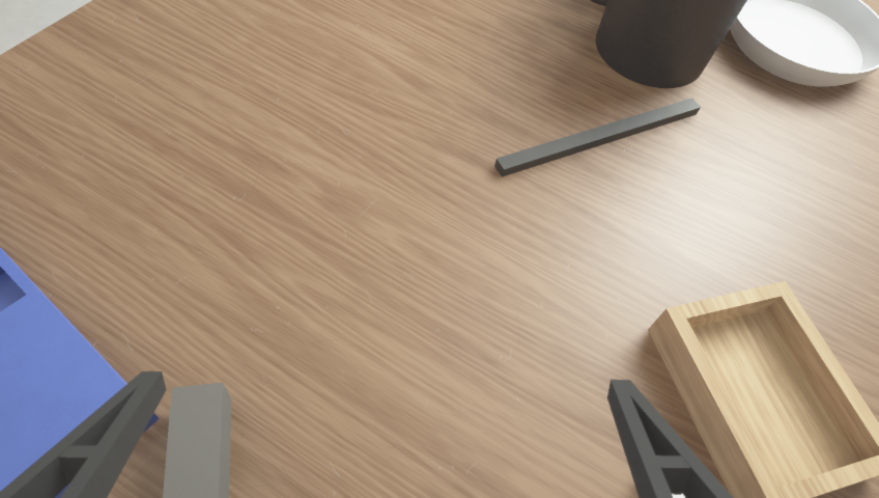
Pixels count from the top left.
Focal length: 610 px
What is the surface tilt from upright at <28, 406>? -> 90 degrees.
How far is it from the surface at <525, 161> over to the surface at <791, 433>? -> 18.6 cm.
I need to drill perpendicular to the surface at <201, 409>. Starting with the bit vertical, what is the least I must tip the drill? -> 0 degrees.
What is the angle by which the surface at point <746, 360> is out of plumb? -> 90 degrees.
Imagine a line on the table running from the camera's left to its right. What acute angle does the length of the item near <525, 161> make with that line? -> 26 degrees.
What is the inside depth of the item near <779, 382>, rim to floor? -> 1.6 cm.
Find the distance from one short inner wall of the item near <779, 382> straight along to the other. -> 7.7 cm.
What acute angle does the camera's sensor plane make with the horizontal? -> 34 degrees.
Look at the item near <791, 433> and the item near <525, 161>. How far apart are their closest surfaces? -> 11.2 cm.
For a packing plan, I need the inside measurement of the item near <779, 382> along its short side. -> 5.3 cm.
